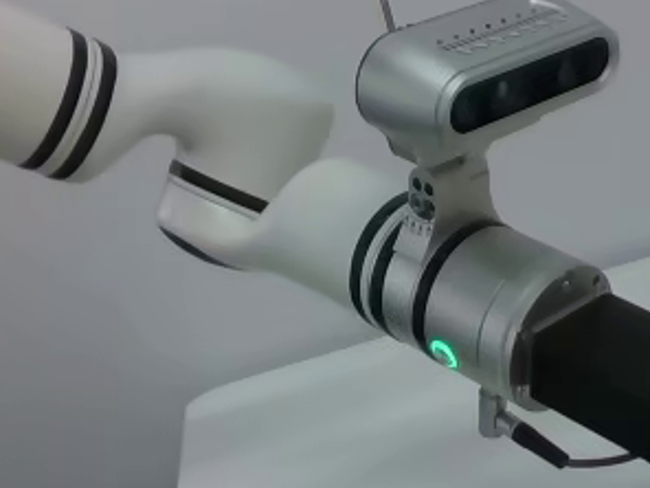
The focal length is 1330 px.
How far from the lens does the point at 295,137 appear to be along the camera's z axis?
55.0cm

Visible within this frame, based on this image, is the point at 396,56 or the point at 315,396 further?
the point at 315,396

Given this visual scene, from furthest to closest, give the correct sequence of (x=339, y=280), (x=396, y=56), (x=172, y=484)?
(x=172, y=484), (x=339, y=280), (x=396, y=56)

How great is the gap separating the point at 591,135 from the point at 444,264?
452 mm

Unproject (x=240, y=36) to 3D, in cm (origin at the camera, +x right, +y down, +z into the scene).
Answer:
(-5.2, -13.0, 85.7)

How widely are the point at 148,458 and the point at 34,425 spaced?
76 mm

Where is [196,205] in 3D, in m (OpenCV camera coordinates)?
(-0.052, -0.015, 0.551)

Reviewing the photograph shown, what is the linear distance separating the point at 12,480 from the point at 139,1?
0.325 m

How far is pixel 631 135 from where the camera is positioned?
88.3 centimetres

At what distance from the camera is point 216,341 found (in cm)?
89.7

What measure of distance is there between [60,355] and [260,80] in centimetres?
40.1

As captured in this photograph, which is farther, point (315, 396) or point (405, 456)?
point (315, 396)

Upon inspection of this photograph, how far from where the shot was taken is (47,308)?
0.884 metres

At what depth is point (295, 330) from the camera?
899mm

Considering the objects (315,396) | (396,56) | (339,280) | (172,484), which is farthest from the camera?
(172,484)

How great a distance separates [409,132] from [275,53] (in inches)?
17.56

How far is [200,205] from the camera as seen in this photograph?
0.550 m

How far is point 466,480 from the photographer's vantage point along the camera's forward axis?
0.625m

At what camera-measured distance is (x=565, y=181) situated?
0.889 meters

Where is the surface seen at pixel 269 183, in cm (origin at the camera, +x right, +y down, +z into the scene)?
(-2.2, -2.4, 54.7)

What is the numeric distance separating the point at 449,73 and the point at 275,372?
1.628 feet

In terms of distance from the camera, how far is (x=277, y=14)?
85.6 cm
